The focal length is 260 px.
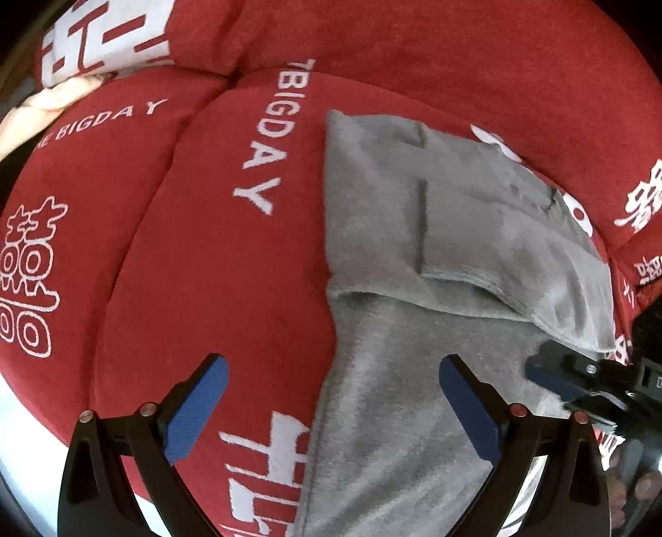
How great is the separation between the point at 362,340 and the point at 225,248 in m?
0.11

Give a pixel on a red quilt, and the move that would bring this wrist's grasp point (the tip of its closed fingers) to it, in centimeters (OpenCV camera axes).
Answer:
(186, 269), offset (-10.6, -4.3, 3.3)

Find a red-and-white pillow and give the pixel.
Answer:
[103, 37]

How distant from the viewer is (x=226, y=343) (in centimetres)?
15.2

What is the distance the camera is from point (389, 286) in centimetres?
15.9

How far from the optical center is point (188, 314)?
0.509 feet

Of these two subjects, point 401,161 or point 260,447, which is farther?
point 401,161

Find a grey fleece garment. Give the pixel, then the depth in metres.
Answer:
(413, 256), 0.173 metres

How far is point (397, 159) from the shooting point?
0.663 ft

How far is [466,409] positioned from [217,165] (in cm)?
24.0

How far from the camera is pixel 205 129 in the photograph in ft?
0.69

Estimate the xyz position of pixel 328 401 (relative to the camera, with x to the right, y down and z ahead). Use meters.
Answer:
(-0.002, 0.075, 0.146)

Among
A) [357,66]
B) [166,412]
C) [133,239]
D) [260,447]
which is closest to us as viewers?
[166,412]

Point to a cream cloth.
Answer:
(54, 98)

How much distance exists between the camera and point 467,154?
0.725 ft

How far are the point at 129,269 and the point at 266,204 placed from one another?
0.431ft

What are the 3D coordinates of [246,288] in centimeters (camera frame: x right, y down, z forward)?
(-5.7, 0.5, 16.3)

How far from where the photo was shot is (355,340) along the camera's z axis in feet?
0.51

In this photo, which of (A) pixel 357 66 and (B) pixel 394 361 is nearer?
(B) pixel 394 361

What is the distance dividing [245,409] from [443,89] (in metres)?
0.37

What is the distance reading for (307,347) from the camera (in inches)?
6.18
